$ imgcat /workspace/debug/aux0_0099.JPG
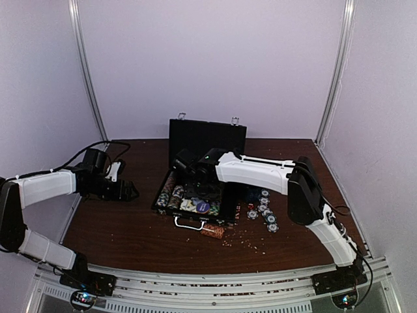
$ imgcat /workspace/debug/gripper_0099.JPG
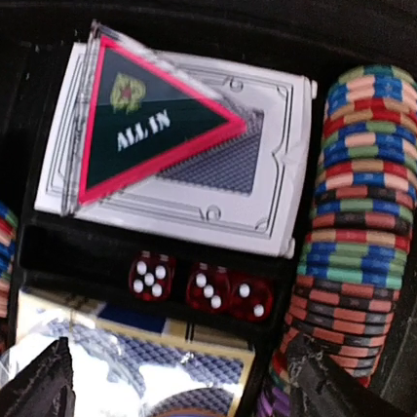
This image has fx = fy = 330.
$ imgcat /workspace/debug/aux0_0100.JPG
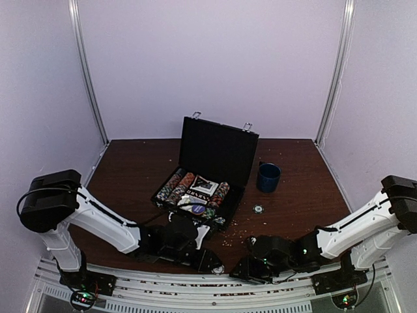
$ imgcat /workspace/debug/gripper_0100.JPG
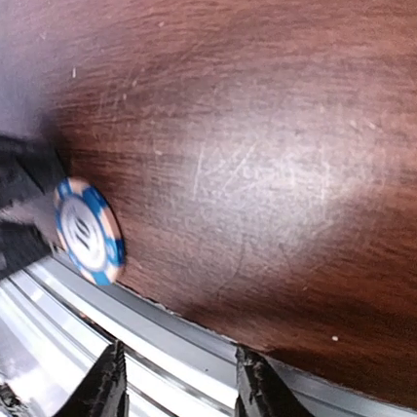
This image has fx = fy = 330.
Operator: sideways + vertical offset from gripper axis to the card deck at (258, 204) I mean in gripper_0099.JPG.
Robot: Move the gripper 2.5 centimeters to the right and 3.9 centimeters up.
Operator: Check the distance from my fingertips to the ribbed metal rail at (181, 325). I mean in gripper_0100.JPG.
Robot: I estimate 1.1 centimeters.
